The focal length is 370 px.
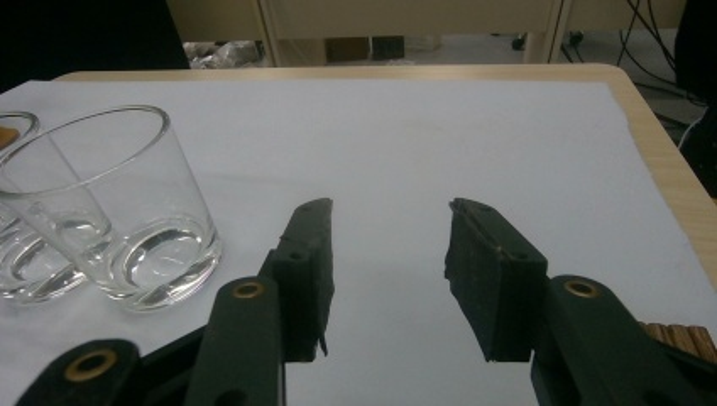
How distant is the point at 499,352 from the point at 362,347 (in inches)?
3.91

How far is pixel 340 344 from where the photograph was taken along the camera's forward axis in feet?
0.550

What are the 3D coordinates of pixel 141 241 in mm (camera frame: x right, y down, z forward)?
(-99, 17, 166)

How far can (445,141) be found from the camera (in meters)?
0.282

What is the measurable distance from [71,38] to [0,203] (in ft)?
4.497

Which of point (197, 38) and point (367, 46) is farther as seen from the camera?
point (367, 46)

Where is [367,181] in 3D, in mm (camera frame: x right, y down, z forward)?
(7, -15, 256)

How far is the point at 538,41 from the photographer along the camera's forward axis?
1.510 meters

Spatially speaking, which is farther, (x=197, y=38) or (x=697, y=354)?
(x=197, y=38)

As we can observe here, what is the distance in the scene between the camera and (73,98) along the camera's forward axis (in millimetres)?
448

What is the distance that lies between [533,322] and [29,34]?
1470 millimetres

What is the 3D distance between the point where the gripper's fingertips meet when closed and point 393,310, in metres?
0.080

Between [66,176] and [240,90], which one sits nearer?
[66,176]

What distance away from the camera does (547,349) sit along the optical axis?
2.67 inches

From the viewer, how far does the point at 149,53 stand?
1.374 meters

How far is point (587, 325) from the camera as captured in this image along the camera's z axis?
0.058 meters

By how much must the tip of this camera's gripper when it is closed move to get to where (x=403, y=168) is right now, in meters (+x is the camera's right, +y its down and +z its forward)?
(0.023, -0.032, 0.150)

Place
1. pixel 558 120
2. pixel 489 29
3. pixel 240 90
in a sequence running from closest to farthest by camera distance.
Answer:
pixel 558 120, pixel 240 90, pixel 489 29

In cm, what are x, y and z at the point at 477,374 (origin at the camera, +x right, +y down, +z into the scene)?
(4.9, 7.1, 15.1)

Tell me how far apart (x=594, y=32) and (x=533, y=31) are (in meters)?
1.005

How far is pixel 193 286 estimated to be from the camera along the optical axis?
19.7 centimetres

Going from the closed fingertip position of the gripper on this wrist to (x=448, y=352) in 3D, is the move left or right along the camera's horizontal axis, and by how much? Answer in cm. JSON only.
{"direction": "right", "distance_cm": 3.1}

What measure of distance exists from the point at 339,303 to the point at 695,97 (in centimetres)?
150.4

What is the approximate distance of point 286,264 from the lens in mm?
75

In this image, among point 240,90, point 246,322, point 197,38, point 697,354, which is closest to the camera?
point 246,322

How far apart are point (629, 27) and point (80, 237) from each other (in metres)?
1.700

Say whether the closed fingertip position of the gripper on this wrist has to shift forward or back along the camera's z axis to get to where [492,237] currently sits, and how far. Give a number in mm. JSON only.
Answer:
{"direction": "back", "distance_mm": 35}
